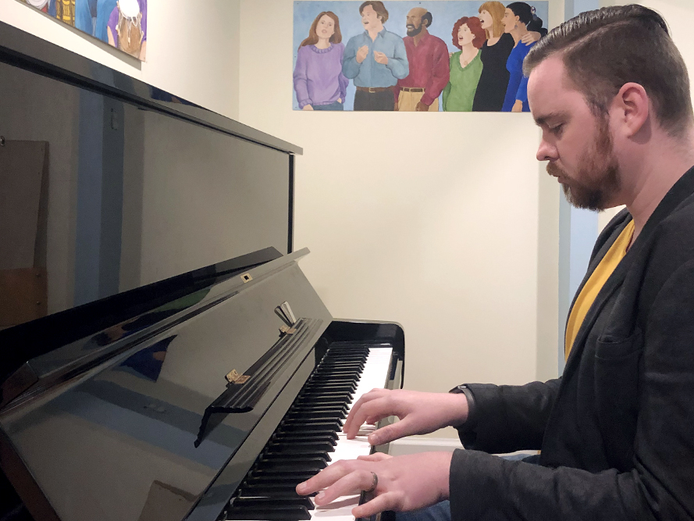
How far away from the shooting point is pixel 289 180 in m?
1.91

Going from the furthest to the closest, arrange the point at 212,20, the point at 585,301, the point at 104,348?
1. the point at 212,20
2. the point at 585,301
3. the point at 104,348

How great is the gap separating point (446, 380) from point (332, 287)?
2.41ft

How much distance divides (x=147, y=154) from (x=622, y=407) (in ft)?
2.79

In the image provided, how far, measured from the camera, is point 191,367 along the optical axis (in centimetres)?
99

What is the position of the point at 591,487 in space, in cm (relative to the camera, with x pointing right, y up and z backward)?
(36, -34, -88)

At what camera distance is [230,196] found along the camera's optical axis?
54.4 inches

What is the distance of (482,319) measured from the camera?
296cm

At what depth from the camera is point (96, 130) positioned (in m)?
0.83

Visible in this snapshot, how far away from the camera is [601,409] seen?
3.12ft

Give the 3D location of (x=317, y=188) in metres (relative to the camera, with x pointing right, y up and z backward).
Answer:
(-0.15, 0.36, -2.99)

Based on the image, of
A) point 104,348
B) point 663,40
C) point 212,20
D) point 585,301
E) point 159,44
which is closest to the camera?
point 104,348

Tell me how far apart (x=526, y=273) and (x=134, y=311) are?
233cm

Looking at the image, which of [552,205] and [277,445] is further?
[552,205]

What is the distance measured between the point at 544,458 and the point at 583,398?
0.16m

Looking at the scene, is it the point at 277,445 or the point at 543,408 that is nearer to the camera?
the point at 277,445

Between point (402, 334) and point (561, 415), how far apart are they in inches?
35.3

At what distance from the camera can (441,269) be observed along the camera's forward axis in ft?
9.72

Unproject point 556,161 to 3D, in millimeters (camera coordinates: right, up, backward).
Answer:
(380, 180, -1082)

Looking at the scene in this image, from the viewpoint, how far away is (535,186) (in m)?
2.91

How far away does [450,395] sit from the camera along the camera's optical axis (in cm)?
131

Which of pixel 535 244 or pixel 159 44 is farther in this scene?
pixel 535 244

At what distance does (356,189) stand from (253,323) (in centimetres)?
175
